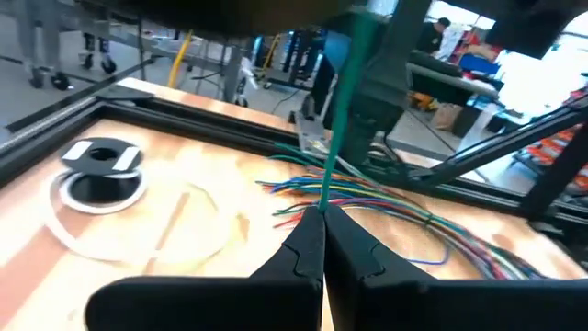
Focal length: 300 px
the surface at x=249, y=103 camera distance - 272.8 cm.
true distance the surface at x=52, y=70 to the surface at x=359, y=161 - 237.3 cm.
3D dist the surface at x=374, y=136 to the surface at x=249, y=103 - 240.2 cm.
the surface at x=222, y=210 camera distance - 31.5 cm.
dist the surface at x=305, y=219 to the surface at x=284, y=207 - 26.2 cm.
camera-to-surface at x=52, y=70 distance - 196.4 cm.
estimated depth of the surface at x=305, y=219 - 9.1 cm.
nearest pick (the surface at x=359, y=161, the surface at x=284, y=207) - The surface at x=284, y=207.
